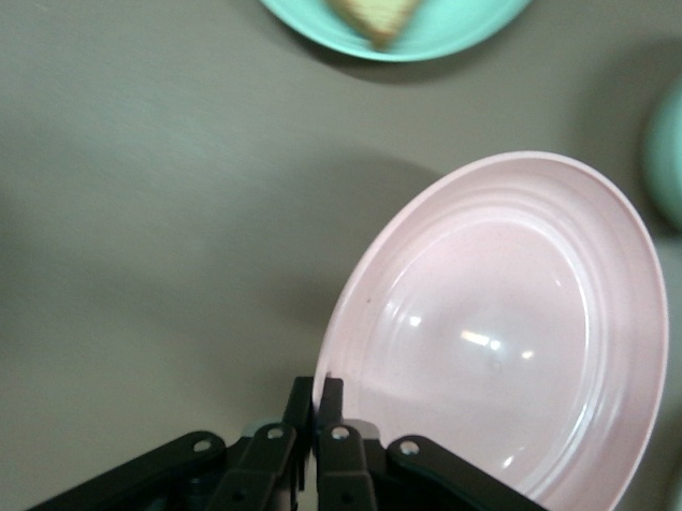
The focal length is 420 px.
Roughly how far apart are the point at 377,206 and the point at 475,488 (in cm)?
19.6

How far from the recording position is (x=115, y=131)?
25.9cm

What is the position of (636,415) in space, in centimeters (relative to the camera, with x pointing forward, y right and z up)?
(18.9, 13.7, -7.4)

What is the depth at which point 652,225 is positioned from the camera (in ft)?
0.916

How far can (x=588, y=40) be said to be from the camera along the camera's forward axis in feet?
0.884

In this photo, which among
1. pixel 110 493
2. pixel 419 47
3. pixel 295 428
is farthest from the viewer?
pixel 419 47

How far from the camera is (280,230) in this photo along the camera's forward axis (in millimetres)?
268

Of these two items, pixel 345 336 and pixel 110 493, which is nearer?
pixel 110 493

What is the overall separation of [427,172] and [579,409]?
15.9 cm

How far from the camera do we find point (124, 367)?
26.9 centimetres

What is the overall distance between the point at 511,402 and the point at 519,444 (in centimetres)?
2.2

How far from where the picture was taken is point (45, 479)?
0.891ft

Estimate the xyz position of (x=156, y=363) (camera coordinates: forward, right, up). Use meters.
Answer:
(0.270, -0.120, -0.070)

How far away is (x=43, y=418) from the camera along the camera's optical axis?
26.9cm

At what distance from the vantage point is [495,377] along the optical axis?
18.8cm

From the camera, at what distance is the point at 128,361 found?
0.882 ft

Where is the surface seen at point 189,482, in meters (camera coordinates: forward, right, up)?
(0.103, -0.038, -0.057)

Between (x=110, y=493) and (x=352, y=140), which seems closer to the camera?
(x=110, y=493)

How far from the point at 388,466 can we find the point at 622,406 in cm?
14.6

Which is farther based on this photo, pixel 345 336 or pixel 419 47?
pixel 419 47

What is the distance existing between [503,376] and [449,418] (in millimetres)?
31

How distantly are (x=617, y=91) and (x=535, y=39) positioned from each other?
0.214 ft

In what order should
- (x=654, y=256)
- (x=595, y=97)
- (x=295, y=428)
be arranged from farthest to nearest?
(x=595, y=97) > (x=654, y=256) > (x=295, y=428)
